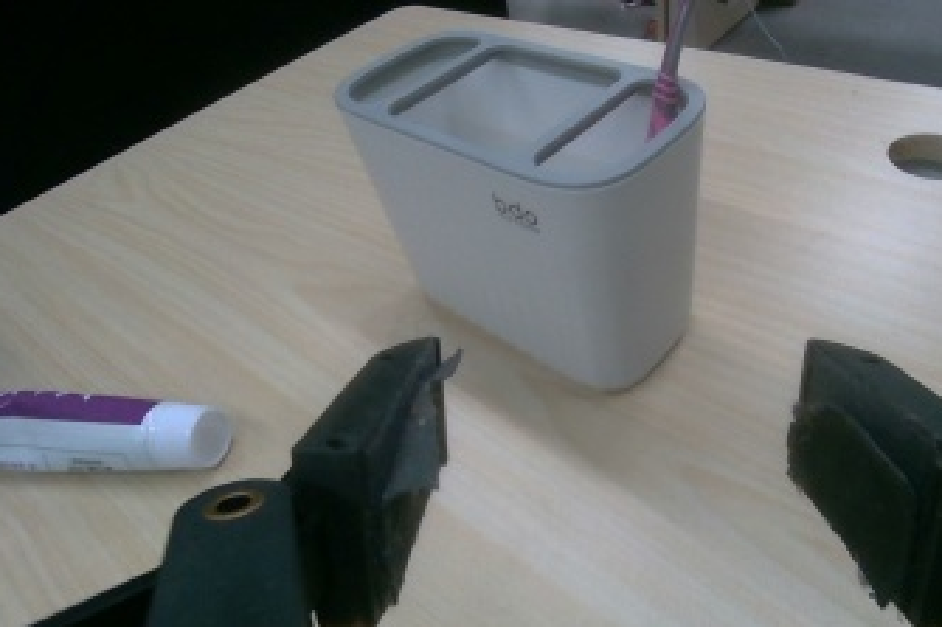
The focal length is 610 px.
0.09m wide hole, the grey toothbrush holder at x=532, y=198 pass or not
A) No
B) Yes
A
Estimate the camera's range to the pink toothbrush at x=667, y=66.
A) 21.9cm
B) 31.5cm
A
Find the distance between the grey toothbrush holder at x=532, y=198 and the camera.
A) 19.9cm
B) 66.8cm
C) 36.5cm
A
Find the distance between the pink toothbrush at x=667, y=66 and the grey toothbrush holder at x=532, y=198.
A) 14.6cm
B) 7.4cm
B
